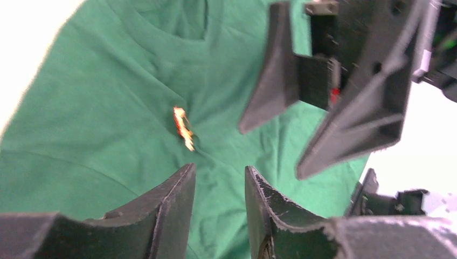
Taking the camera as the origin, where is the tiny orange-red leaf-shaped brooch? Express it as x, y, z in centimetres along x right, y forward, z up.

[-5.0, 25.0, -0.2]

